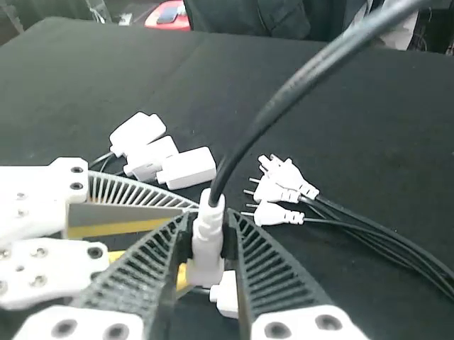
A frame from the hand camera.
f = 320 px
[request] Identify the one closer to the camera: the white connector located at (268, 214) or the white plug located at (142, 129).
A: the white plug
B: the white connector
[reply] B
[request] Measure the white plug located at (142, 129) for me, longest side.
A: 62mm
B: 106mm
[reply] A
